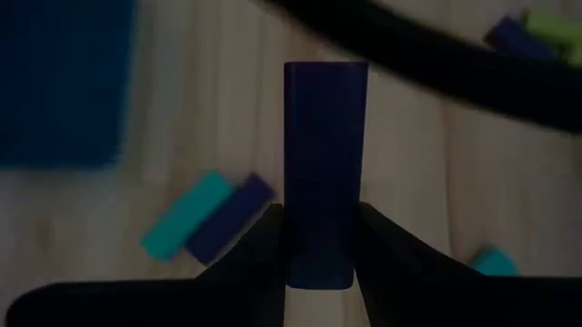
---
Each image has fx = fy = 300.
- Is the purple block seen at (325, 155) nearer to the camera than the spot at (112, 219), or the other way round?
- The purple block seen at (325, 155).
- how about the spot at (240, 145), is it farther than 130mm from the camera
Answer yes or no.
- Yes.
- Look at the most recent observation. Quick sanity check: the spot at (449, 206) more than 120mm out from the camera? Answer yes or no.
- Yes.
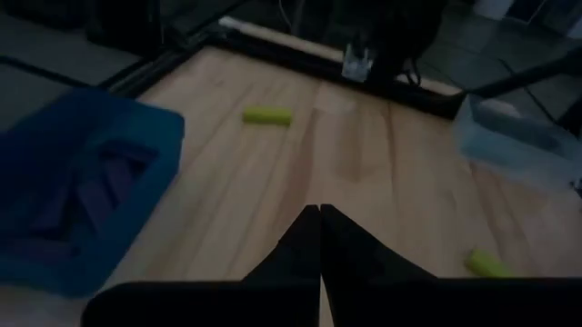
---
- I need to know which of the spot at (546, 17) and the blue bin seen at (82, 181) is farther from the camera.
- The spot at (546, 17).
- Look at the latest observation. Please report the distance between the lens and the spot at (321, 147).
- 434mm.
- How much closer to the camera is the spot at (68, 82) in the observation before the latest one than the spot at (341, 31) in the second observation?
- 2426mm.
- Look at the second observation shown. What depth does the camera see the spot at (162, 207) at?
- 303mm.
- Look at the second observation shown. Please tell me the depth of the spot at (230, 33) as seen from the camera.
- 623mm.
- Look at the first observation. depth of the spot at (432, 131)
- 261mm.
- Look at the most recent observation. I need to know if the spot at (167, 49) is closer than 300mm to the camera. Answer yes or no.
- No.
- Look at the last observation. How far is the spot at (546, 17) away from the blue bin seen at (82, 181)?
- 6465mm.
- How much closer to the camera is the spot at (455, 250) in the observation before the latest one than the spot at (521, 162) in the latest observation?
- 224mm.
